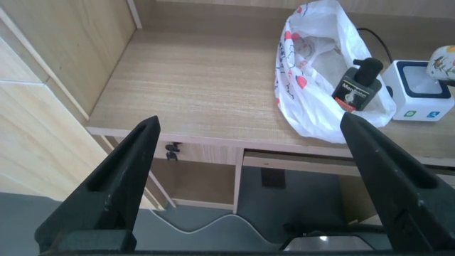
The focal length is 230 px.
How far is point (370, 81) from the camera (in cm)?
38.6
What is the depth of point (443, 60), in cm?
37.5
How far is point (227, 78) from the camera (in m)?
0.527
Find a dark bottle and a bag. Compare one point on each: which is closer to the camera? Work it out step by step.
Dark bottle: at (357, 88), depth ≈ 39.9 cm
Bag: at (321, 45), depth ≈ 57.5 cm
Depths: 39.9 < 57.5
Closer to the camera: dark bottle
